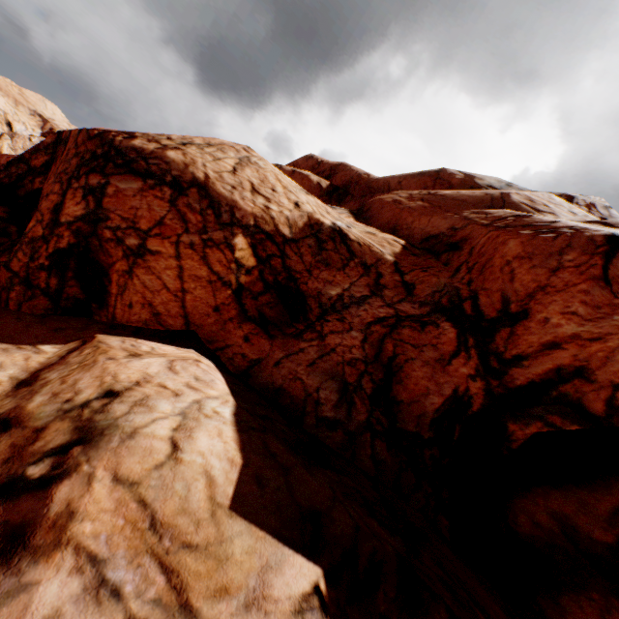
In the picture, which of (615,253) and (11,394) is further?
(615,253)

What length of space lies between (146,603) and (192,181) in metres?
8.78

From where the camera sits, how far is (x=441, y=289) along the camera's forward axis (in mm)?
9031

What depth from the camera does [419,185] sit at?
747 inches

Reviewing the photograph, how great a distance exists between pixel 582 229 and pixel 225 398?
30.3 ft

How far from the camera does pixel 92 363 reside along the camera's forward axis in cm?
581

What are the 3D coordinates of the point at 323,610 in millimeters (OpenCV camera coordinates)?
(158, 3399, 3492)

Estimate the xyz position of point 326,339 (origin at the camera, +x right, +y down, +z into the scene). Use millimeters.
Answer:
(467, 841, 8547)

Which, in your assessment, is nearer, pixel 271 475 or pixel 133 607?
pixel 133 607

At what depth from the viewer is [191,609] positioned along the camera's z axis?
3.14 m

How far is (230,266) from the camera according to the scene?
8.37m

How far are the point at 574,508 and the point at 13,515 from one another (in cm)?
1064

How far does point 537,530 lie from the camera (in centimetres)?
772

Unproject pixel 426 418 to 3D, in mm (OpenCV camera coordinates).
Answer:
(3001, 2802, 7969)

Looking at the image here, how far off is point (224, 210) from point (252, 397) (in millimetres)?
5181

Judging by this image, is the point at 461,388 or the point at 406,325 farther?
the point at 406,325

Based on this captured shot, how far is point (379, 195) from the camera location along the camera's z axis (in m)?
18.3

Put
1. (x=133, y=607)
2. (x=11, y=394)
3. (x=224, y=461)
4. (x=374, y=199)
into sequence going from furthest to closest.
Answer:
(x=374, y=199) > (x=11, y=394) > (x=224, y=461) > (x=133, y=607)

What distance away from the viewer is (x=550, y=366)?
270 inches

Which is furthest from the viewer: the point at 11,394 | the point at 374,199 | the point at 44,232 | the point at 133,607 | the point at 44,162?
the point at 374,199

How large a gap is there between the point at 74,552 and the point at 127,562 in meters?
0.52

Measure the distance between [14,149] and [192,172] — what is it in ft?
187

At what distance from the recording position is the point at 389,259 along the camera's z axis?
9891mm
